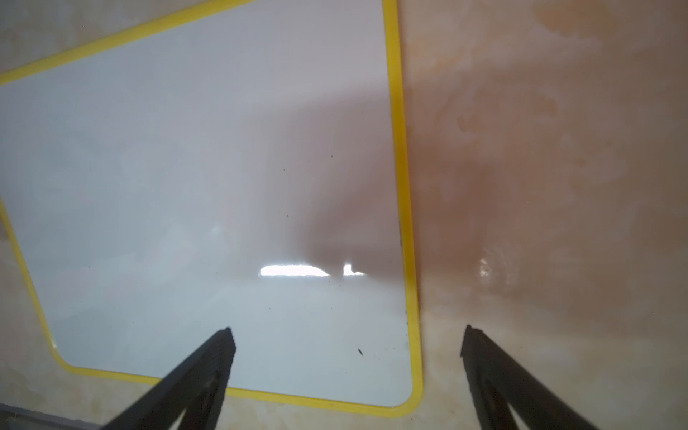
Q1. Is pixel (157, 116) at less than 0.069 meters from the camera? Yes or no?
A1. No.

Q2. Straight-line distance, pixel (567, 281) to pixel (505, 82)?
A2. About 0.087 meters.

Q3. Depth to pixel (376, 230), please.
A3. About 0.123 meters.

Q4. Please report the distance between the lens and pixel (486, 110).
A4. About 0.102 meters.

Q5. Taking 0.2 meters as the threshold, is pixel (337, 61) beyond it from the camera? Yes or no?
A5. No.

